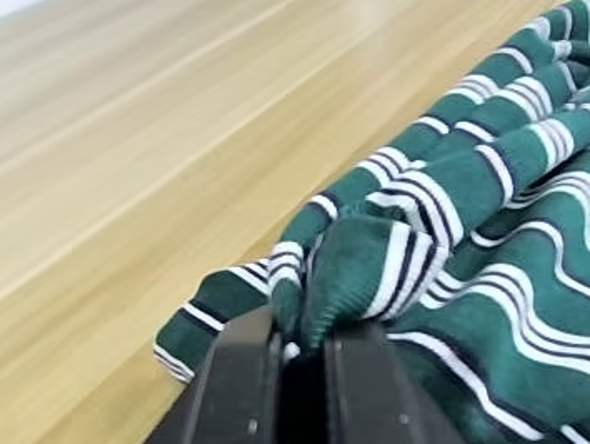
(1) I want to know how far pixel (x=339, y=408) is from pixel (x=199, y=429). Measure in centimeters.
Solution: 1.8 cm
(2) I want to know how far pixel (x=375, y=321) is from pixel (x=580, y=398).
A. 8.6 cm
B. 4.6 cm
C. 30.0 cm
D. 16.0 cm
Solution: B
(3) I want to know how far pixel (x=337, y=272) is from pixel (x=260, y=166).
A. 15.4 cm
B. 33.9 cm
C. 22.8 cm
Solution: A
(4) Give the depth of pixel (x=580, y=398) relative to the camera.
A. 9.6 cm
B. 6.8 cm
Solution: A
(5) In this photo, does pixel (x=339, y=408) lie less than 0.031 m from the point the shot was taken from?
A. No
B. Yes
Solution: A
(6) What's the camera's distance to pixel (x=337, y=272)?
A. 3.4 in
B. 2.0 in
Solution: A
